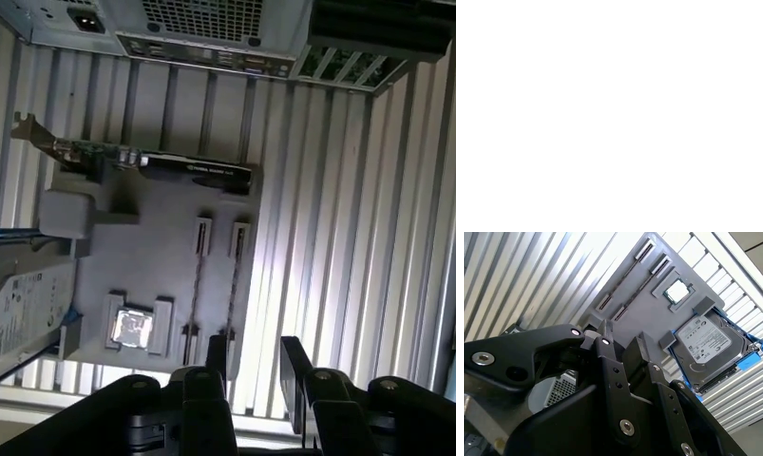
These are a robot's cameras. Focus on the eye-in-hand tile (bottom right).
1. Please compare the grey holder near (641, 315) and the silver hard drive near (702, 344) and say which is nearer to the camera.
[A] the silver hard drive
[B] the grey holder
A
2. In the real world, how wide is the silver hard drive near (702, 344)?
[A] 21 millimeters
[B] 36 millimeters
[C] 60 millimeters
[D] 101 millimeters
D
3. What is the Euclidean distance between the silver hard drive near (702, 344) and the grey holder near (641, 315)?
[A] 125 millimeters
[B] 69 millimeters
A
